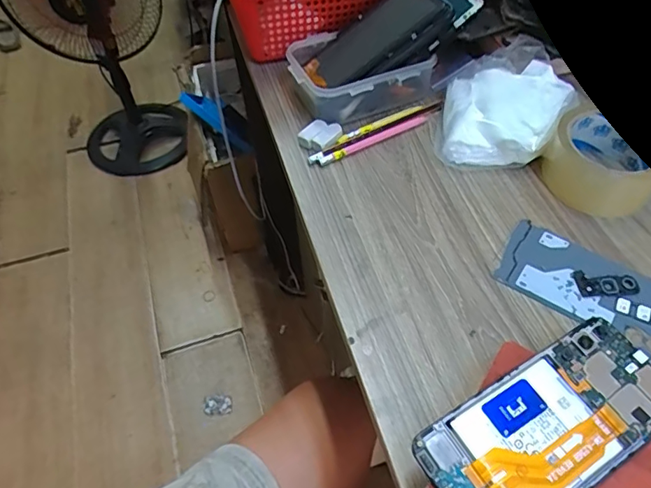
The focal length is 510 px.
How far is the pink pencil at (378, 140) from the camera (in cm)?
50.0
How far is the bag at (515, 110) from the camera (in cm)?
50.1
